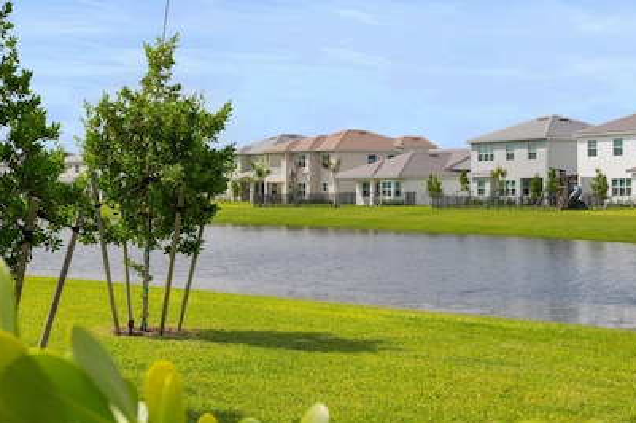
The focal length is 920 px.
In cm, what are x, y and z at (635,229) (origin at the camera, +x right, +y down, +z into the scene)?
(1462, 84, 4233)

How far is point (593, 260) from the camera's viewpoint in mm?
30634

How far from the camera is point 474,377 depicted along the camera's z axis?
995cm

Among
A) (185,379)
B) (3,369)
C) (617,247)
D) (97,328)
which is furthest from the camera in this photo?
(617,247)

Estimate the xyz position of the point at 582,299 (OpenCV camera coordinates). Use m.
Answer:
(6.05, 2.02, 21.03)

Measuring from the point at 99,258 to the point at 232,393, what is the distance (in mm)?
25552

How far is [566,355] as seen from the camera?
11705 mm

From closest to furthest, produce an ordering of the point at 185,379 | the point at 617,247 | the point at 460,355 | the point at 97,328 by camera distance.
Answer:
the point at 185,379 < the point at 460,355 < the point at 97,328 < the point at 617,247

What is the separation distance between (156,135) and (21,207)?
4.39m

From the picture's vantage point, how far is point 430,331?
14017 mm

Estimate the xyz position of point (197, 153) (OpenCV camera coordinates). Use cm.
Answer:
(-165, -80, 1265)

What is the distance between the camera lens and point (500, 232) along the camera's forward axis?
45241mm

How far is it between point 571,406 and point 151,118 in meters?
7.08

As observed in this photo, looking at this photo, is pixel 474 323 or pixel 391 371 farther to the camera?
pixel 474 323

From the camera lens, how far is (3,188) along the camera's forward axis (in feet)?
28.7

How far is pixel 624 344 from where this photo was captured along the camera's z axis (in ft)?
43.1

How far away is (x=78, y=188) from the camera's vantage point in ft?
31.1

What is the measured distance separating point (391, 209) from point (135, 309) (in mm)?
53625

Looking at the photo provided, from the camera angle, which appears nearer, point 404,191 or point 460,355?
point 460,355

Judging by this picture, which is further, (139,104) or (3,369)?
(139,104)

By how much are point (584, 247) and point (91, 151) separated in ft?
89.3

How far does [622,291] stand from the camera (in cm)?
2231

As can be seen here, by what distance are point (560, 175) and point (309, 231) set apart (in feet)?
78.7
